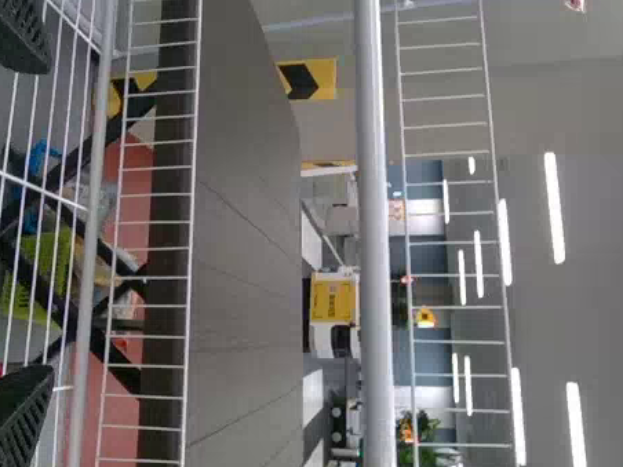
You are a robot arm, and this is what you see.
> Could you estimate how far the spot at pixel (611, 57) is from the camera? Use cm. Answer in a sentence.
The scene depth at the spot at pixel (611, 57) is 151cm.
> Give the depth of the spot at pixel (622, 72) relative to the camera. Use cm. Answer in a sentence.
Looking through the camera, the spot at pixel (622, 72) is about 158cm away.
> How much distance separates the camera from the spot at pixel (332, 104)? Use cm. Answer in a sentence.
The scene depth at the spot at pixel (332, 104) is 174cm.
> Does the spot at pixel (436, 59) sit beyond the 300cm mark from the camera?
no
> If I drew a straight line from the spot at pixel (622, 72) to the spot at pixel (603, 24), how long would it be? Use cm. Answer in a sentence.
The 3D distance between the spot at pixel (622, 72) and the spot at pixel (603, 24) comes to 16cm.
